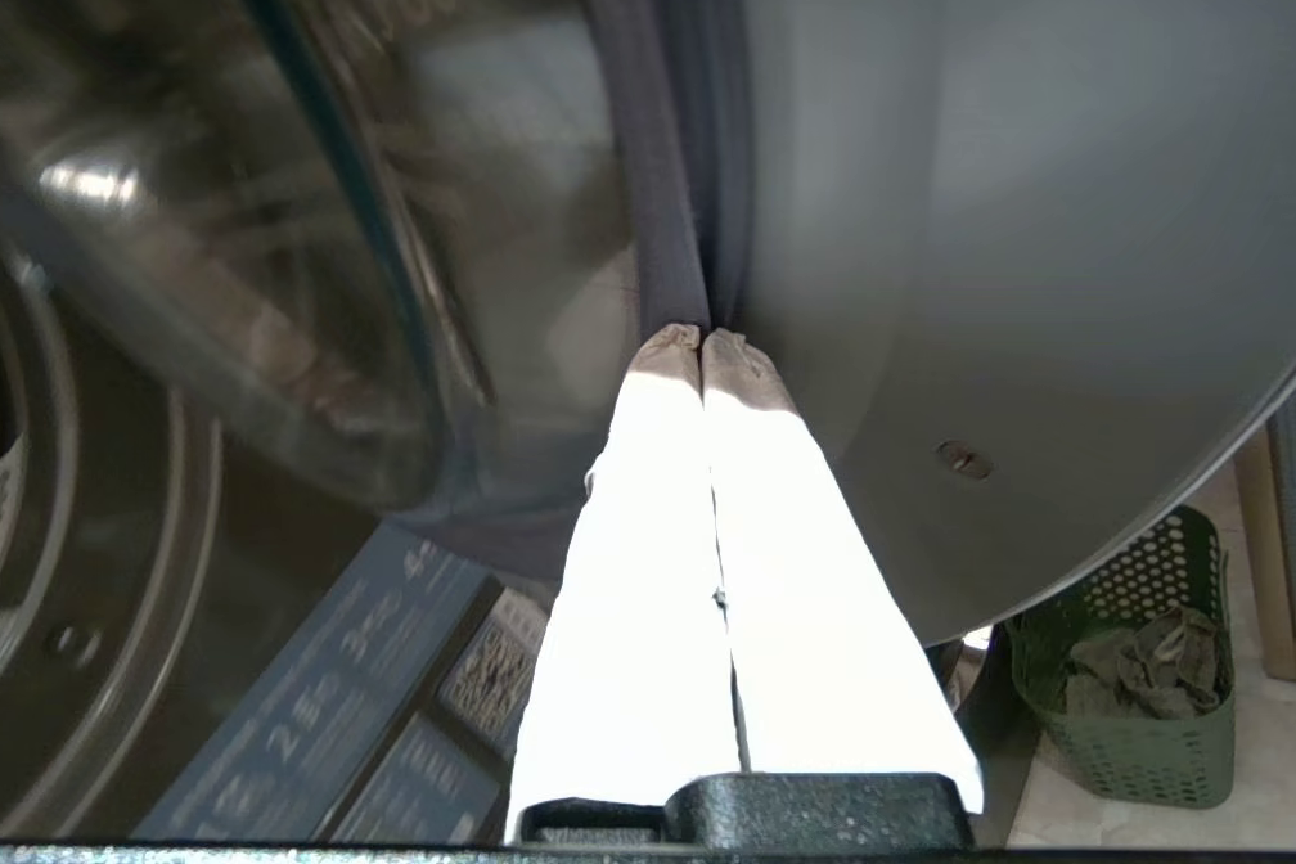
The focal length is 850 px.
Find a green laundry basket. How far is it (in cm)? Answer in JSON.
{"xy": [1142, 759], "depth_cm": 118.2}
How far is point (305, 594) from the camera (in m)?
0.514
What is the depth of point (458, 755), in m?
0.590
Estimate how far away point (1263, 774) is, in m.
1.237
